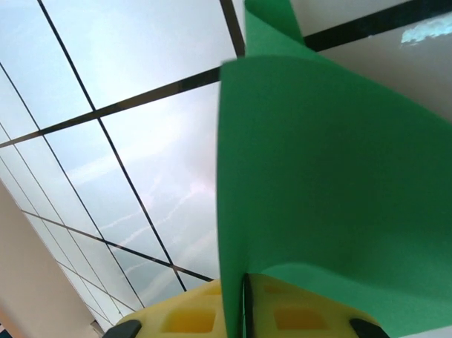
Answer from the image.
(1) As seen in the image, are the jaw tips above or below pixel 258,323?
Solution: The jaw tips appear above pixel 258,323 in the image.
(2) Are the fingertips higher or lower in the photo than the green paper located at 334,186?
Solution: The fingertips are lower in the photo.
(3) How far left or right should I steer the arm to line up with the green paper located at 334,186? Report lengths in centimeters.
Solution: About 2.3 cm to the right.
